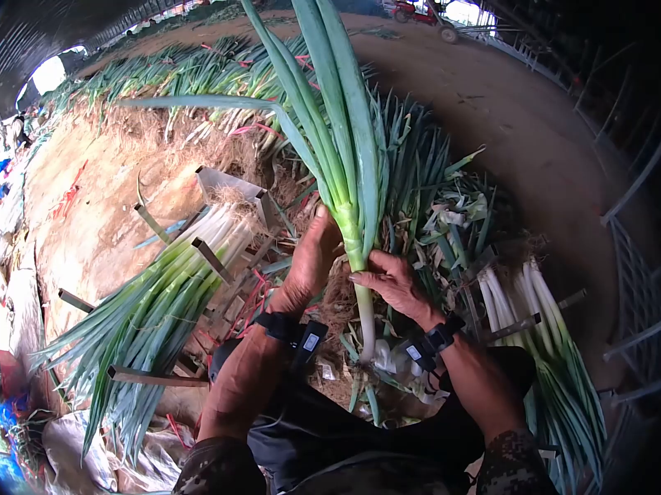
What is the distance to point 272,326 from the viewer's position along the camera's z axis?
0.330m

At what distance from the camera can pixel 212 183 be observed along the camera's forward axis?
82.6 cm

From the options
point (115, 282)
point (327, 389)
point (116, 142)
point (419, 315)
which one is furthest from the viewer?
point (116, 142)

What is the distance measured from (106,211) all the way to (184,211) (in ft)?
2.199

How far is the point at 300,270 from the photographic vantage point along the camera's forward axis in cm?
35.5

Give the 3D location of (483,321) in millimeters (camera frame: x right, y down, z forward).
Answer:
(530, 253, 731)

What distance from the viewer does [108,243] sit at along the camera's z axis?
1.004 metres

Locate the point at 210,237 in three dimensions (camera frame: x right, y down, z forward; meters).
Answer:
(-0.371, -0.032, 0.722)

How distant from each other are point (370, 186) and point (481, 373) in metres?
0.300

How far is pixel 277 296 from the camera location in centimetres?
35.6

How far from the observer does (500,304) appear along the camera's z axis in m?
0.638

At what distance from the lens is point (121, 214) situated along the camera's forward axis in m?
1.089

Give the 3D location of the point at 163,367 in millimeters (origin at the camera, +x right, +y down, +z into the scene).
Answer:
(-434, 321, 506)

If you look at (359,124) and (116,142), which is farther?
(116,142)

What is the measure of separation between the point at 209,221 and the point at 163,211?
0.557 meters

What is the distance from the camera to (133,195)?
1.164 metres

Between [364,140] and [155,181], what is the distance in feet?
4.668

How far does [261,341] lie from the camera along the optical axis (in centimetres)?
32.7

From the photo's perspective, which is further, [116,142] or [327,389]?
[116,142]

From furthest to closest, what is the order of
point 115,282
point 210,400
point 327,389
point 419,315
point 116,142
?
point 116,142 → point 115,282 → point 327,389 → point 419,315 → point 210,400

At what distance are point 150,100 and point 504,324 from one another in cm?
99.5

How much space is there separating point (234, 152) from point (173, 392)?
1.084 metres
